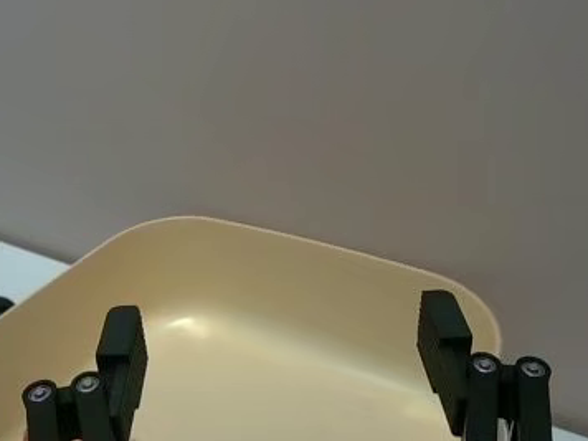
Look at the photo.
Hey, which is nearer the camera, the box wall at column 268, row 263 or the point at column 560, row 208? the point at column 560, row 208
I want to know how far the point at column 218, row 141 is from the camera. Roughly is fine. 395mm
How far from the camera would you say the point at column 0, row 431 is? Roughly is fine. 365mm
